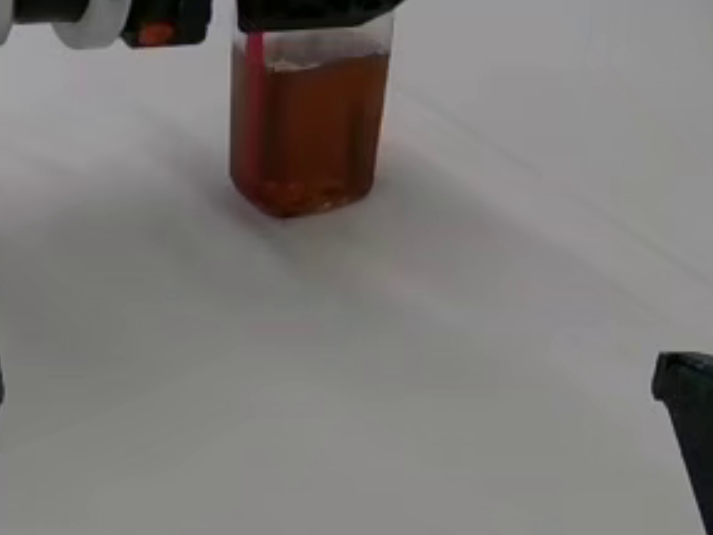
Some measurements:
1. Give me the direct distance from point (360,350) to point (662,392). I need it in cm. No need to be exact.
approx. 24 centimeters
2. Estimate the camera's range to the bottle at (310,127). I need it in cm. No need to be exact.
approx. 38 centimeters
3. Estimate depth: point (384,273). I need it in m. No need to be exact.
approx. 0.38 meters
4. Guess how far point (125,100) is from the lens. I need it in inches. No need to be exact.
approx. 19 inches
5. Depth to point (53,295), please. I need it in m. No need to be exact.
approx. 0.35 meters
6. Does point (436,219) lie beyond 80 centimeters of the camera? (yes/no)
no
